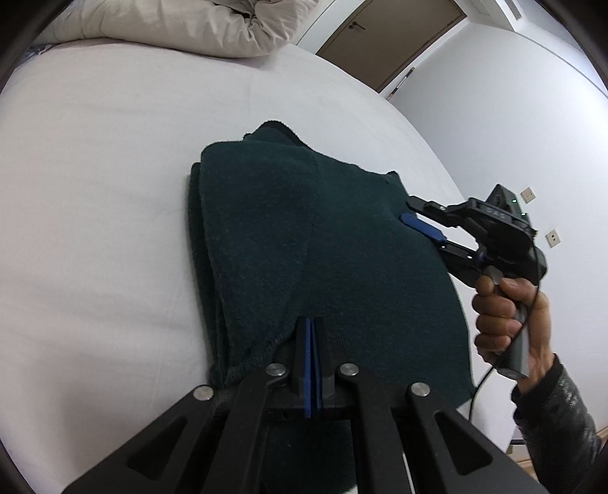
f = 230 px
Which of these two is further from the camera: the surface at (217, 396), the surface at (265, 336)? surface at (265, 336)
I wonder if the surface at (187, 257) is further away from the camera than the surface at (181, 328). yes
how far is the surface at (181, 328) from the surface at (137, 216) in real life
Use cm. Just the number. 8
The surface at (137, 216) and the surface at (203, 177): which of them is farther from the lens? surface at (203, 177)
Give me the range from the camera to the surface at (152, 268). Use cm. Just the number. 12
